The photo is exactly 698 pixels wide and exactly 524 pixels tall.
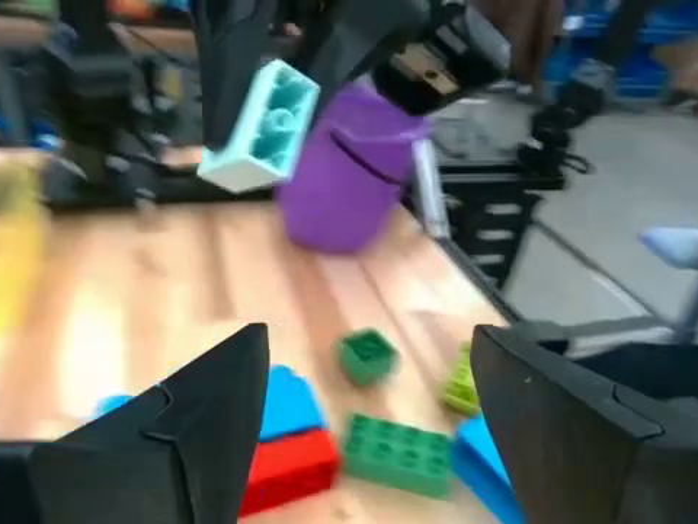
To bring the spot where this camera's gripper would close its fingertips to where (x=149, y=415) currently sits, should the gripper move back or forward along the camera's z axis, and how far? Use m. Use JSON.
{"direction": "back", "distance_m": 0.047}

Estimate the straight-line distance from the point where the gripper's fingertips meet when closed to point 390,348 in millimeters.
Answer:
240

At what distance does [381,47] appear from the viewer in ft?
0.590

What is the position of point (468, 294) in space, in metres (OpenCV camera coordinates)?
(0.115, 0.031, 0.456)

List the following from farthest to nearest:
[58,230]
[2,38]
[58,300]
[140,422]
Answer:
[2,38] > [58,230] > [58,300] > [140,422]

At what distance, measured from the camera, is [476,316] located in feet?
1.402

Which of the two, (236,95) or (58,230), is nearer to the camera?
(236,95)

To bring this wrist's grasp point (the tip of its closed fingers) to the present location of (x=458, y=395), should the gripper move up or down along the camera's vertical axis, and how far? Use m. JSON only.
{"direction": "down", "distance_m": 0.071}

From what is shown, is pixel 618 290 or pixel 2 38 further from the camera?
pixel 618 290

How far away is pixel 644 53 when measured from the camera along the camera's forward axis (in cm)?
472.9

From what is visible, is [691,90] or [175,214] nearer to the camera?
[175,214]

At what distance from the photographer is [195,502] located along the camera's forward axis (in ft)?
0.207

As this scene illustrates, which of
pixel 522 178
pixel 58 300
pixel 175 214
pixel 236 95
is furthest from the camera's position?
pixel 522 178

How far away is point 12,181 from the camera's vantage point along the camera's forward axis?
0.453 m

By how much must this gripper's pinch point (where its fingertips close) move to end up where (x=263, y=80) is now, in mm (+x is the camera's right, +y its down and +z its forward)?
(-33, -76, 35)

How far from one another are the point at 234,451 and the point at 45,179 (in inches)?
21.78

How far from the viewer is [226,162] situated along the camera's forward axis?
142mm

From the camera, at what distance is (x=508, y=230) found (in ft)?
2.338

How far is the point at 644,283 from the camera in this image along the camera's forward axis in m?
2.180

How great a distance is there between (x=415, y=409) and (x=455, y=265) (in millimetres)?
208

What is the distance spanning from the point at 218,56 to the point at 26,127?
1.853 metres

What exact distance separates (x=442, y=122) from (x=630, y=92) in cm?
262.1

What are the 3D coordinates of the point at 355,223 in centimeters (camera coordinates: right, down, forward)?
(0.6, -3.7, 46.0)

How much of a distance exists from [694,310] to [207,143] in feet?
3.191

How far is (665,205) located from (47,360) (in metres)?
3.499

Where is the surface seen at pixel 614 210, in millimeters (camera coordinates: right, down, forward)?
(1589, -310, 2863)

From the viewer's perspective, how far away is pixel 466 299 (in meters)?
0.448
